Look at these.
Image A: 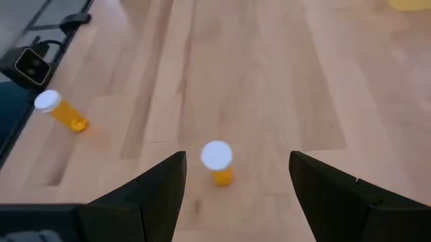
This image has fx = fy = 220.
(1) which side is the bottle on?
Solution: left
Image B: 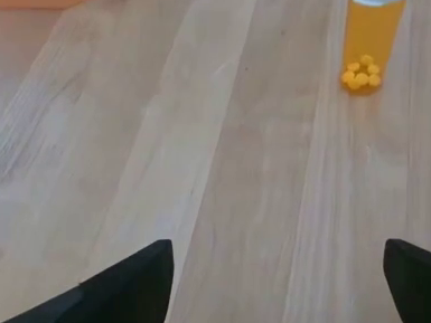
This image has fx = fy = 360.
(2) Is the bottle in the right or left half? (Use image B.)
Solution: right
